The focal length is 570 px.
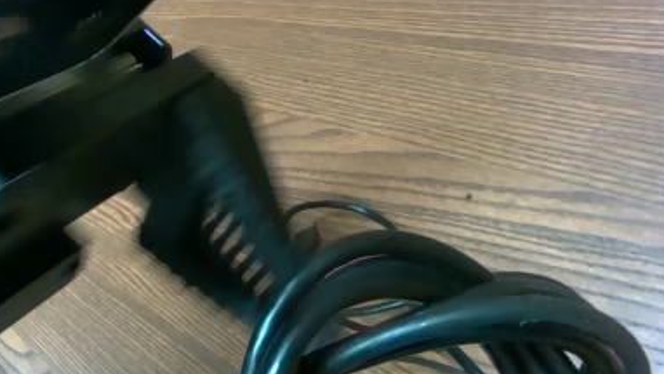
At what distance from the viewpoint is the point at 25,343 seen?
19.30 inches

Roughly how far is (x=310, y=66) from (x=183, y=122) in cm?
35.6

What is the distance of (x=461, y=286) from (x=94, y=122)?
8.1cm

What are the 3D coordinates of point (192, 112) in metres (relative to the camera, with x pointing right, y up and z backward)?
(-0.034, 0.018, -0.136)

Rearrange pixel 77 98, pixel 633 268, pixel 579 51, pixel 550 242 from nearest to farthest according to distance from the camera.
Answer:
pixel 77 98, pixel 633 268, pixel 550 242, pixel 579 51

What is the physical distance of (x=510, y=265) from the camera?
335mm

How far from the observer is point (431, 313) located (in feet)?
0.308

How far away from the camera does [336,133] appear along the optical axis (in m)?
0.438

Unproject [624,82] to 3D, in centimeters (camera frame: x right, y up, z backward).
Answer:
(17.1, 6.1, -35.8)

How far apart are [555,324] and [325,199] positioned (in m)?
0.318

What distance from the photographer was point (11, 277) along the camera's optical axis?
127 mm

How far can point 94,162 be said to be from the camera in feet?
0.398

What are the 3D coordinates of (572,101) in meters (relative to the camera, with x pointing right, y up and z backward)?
(0.145, 0.051, -0.366)

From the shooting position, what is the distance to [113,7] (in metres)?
0.090

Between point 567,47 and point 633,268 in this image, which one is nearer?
point 633,268

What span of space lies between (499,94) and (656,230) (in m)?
0.128

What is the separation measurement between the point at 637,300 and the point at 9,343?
51.1 centimetres

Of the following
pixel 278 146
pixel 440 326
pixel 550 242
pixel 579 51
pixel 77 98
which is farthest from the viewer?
pixel 278 146

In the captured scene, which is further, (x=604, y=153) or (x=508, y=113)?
(x=508, y=113)

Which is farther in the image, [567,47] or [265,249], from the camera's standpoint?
[567,47]

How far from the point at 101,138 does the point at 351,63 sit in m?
0.364

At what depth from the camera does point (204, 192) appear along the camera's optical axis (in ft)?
0.482

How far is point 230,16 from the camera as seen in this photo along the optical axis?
570 millimetres
